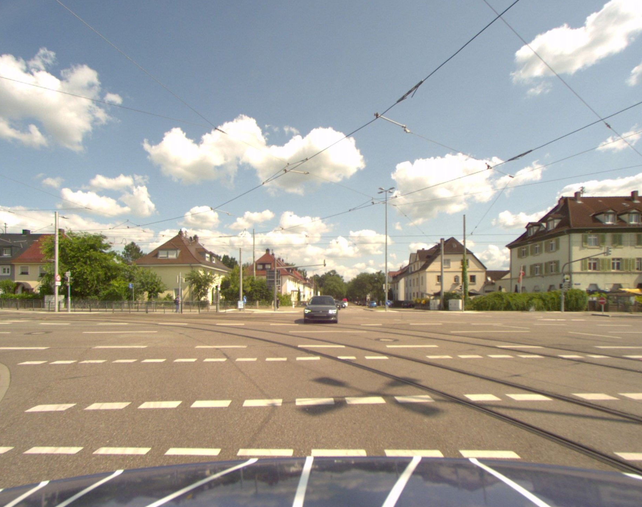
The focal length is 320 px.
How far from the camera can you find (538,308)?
3667 centimetres

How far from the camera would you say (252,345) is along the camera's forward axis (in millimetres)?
9697

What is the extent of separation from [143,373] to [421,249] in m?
65.5

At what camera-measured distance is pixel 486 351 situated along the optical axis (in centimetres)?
874

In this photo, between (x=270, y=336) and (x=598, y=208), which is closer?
(x=270, y=336)

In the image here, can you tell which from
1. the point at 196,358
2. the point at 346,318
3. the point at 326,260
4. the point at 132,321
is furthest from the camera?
the point at 326,260

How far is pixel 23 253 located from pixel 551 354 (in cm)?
6034

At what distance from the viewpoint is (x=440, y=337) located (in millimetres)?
11624

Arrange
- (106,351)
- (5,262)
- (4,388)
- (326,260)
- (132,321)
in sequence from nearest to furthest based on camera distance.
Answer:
(4,388) → (106,351) → (132,321) → (326,260) → (5,262)

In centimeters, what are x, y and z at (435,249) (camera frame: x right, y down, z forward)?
(2331, -53, 6687)

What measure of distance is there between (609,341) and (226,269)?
4836cm

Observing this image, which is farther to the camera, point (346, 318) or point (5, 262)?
point (5, 262)

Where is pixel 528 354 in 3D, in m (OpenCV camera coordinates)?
(5.55, 2.72, 8.41)

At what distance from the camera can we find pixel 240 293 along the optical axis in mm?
44501

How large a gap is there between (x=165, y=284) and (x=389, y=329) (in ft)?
118

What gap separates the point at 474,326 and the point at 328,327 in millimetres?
6906

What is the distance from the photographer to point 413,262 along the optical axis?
235 feet

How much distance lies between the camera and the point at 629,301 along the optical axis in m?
35.8

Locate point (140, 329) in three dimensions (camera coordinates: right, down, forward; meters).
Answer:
(-8.15, 3.42, 13.64)

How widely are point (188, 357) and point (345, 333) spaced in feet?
21.6

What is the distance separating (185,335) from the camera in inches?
471

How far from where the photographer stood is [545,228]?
4786 centimetres
